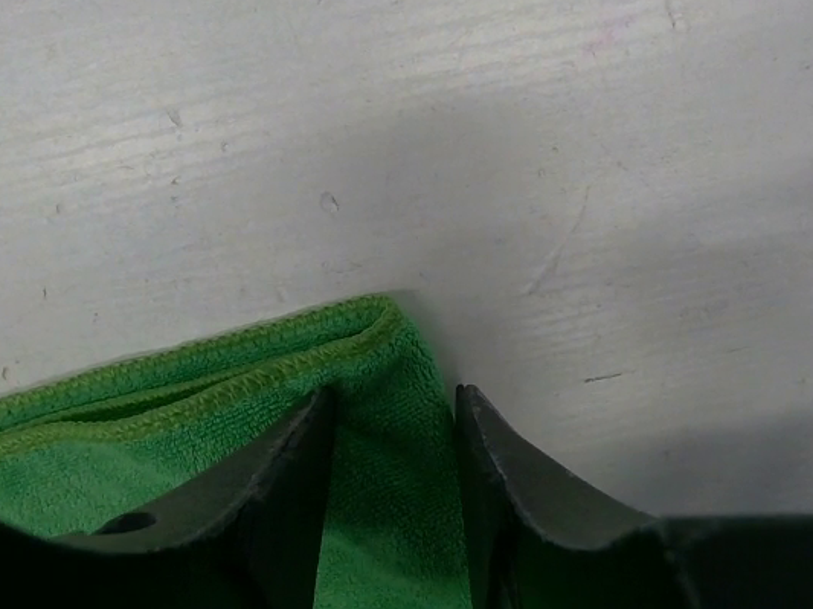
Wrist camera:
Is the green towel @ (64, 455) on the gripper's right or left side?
left
